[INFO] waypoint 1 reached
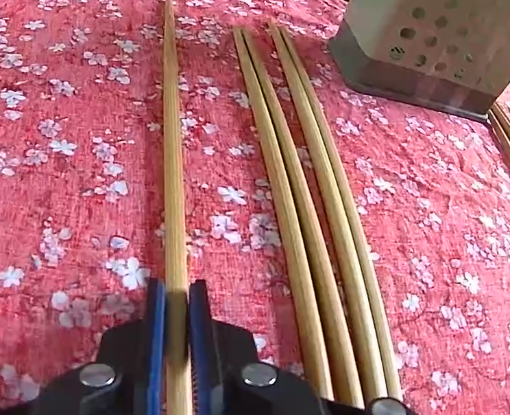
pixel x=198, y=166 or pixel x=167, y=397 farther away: pixel x=198, y=166
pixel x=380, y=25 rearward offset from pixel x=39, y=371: 4.4 in
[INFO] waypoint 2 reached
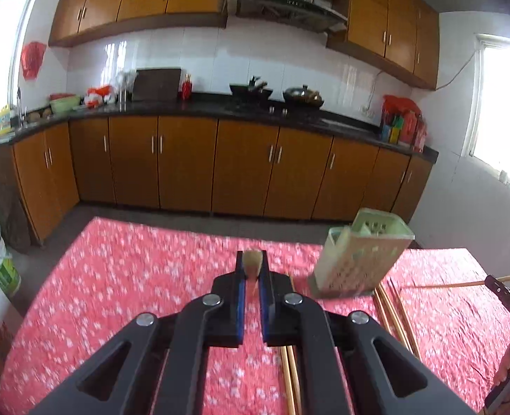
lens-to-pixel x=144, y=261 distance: 13.1 in
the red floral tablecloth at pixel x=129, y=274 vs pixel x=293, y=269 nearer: the red floral tablecloth at pixel x=129, y=274
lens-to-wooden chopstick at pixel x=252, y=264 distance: 4.3 in
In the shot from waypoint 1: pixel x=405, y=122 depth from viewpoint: 9.5 in
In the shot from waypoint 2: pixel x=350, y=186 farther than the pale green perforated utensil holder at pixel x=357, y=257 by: 49.6 in
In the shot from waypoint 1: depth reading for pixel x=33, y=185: 5.5 in
